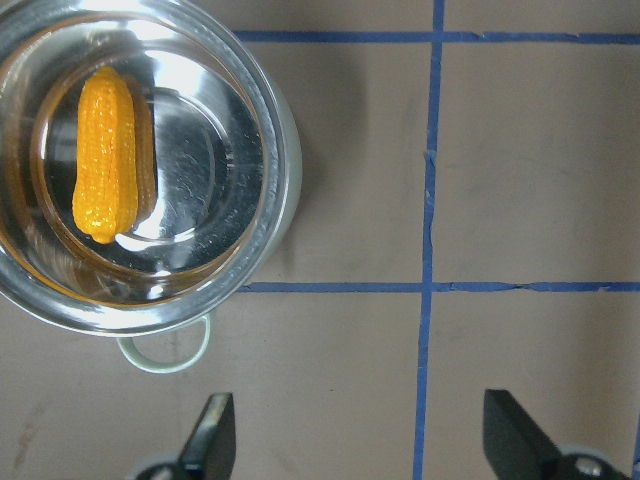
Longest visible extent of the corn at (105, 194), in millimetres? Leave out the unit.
136
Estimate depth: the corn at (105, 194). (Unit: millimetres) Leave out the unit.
359
